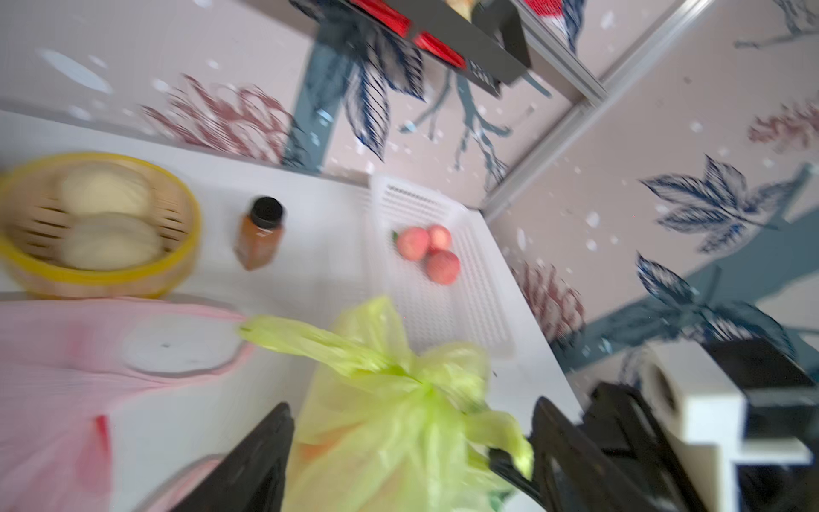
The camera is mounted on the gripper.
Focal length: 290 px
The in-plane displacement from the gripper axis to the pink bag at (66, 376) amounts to 31.9 cm to the left and 13.1 cm down.
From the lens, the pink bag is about 26.8 cm away.
